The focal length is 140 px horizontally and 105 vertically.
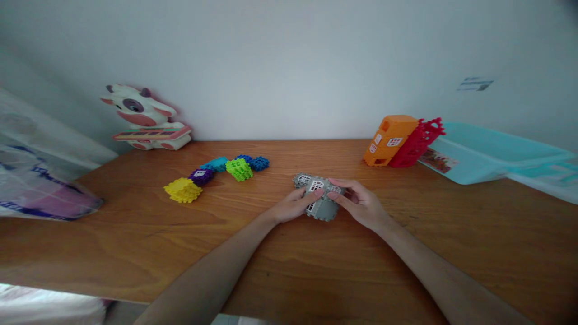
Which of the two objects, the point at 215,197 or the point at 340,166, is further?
the point at 340,166

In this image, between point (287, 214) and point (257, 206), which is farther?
point (257, 206)

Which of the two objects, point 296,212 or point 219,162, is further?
point 219,162

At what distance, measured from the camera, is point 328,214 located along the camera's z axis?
0.270 metres

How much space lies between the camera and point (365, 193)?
0.827 feet

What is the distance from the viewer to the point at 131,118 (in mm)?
530

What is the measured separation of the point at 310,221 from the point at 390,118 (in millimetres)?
370

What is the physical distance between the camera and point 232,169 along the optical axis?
37.9 cm

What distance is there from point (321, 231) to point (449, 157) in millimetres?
415

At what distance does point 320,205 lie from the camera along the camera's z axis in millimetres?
259

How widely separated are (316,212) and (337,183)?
81 mm

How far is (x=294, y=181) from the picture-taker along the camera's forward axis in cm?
39.3

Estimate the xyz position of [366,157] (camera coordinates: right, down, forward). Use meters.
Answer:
(0.267, -0.002, 0.456)

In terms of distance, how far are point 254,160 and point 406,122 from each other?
426 mm

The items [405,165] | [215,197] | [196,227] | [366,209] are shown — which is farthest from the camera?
[405,165]

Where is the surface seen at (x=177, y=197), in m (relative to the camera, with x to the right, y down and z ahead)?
(-0.269, 0.132, 0.349)

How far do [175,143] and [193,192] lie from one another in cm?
37.0

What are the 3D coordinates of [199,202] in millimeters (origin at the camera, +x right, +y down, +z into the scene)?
(-226, 156, 373)

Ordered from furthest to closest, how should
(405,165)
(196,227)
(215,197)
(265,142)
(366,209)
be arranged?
(265,142) → (405,165) → (215,197) → (196,227) → (366,209)

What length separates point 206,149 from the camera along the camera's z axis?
23.98 inches

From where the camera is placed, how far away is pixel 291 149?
0.558 m

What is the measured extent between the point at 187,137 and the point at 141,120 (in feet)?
0.534

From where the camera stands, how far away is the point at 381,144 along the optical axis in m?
0.376
